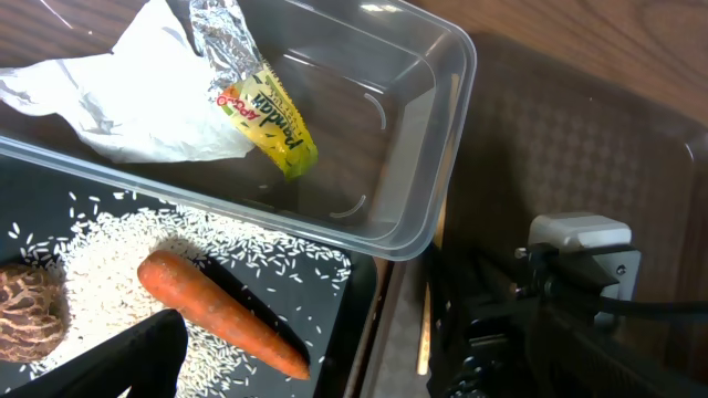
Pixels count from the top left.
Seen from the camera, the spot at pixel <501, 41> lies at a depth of 12 inches.
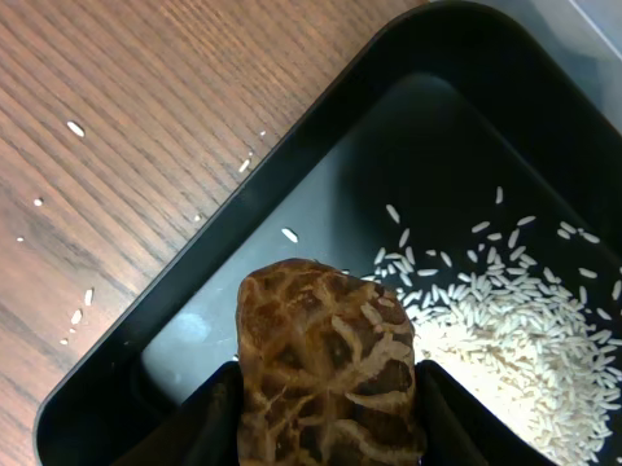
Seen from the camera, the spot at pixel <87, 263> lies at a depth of 6 inches.
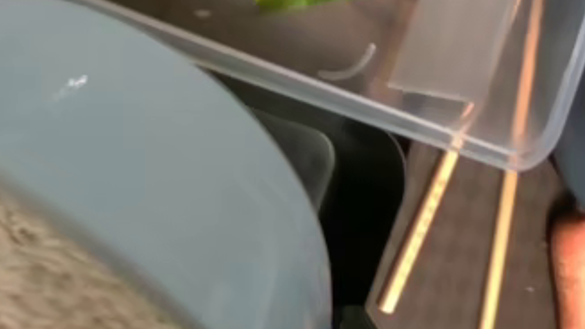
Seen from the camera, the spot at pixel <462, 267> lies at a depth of 13 inches.
